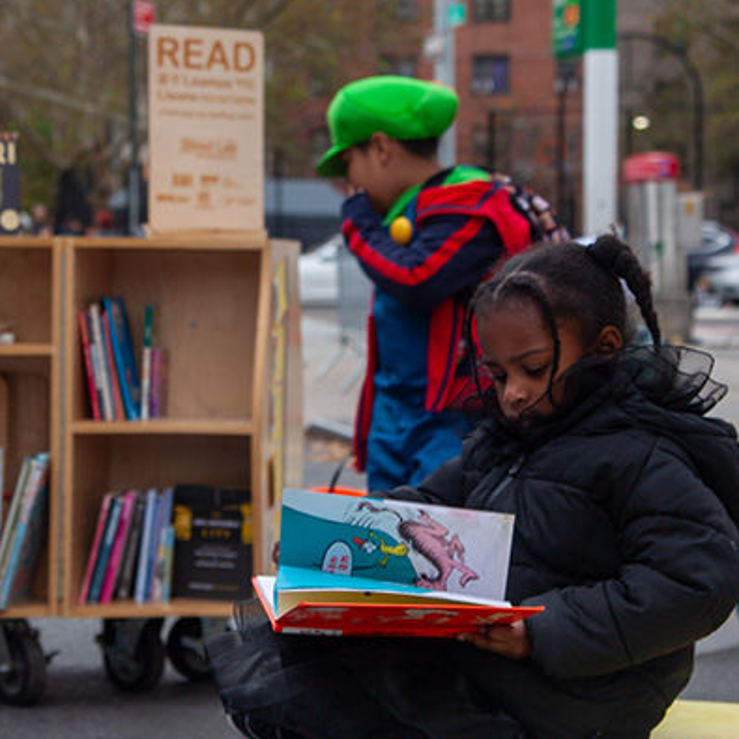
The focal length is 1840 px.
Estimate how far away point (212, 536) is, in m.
5.992
